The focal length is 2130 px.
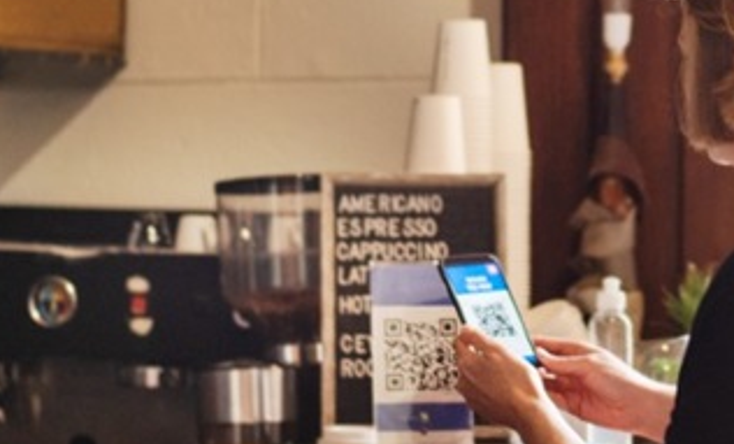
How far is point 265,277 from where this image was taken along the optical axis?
11.2 ft

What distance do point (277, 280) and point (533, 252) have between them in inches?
36.5

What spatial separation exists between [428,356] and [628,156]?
141cm

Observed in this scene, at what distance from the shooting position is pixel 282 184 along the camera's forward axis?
3.42 metres

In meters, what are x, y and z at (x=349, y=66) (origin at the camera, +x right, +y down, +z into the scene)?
(-0.04, -0.32, 4.34)

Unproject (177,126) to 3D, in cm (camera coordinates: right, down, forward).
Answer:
(-39, -20, 443)

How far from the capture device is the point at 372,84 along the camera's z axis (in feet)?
14.2

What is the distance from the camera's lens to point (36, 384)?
3809 mm

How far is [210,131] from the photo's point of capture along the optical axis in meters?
4.41

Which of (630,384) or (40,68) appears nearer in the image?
(630,384)

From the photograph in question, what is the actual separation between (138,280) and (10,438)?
1.27 feet

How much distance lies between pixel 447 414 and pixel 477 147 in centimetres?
94

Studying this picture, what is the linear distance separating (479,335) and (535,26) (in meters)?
1.94

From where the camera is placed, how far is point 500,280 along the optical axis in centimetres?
253

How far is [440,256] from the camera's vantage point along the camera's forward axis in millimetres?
3158

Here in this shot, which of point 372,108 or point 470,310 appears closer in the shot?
point 470,310

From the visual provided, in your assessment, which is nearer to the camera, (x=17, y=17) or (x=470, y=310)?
(x=470, y=310)

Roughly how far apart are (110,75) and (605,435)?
1816mm

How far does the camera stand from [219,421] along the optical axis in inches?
130

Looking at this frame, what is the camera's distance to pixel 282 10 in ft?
14.3

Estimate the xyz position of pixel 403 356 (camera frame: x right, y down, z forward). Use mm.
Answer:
(47, 176, 2788)
